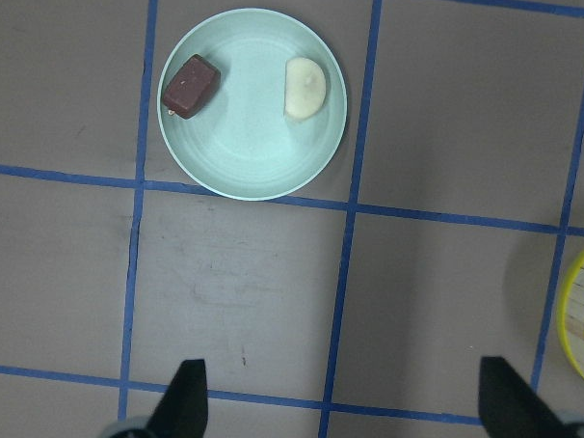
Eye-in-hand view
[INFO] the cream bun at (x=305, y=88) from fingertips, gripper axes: 1.2 centimetres to the left, then 14.8 centimetres up, then 31.1 centimetres forward
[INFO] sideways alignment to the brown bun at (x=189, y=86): 13.0 centimetres to the left
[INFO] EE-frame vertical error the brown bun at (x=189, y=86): 14.9 centimetres up
